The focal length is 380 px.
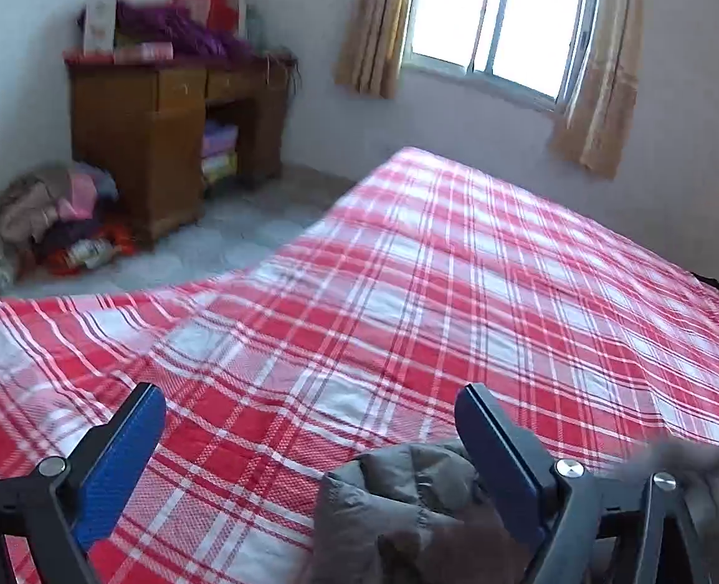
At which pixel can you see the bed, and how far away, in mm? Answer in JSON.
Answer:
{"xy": [430, 287], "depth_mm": 560}

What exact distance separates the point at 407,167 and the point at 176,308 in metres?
0.837

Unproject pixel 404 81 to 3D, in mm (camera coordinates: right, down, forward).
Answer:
(276, -1121, 1836)

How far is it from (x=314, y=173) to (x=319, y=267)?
6.086 ft

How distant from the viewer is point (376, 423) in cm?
34.5

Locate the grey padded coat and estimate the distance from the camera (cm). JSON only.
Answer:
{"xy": [386, 548], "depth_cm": 20.3}

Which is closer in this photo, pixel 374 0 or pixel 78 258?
pixel 78 258

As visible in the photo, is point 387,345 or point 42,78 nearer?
point 387,345

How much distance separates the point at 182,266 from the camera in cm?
133.8

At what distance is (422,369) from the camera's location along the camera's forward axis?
0.418 m

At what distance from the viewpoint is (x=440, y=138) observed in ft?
6.387

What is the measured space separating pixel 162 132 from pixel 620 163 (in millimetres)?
2232

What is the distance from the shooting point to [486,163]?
194.2cm

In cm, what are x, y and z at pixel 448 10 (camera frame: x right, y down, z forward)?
(54.1, -149.1, 162.7)

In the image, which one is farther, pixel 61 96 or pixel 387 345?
pixel 61 96

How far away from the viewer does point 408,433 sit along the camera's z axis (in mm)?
345

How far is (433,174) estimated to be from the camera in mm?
1085

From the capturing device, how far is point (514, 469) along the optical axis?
0.080 meters

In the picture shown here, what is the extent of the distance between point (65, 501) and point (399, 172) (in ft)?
3.435
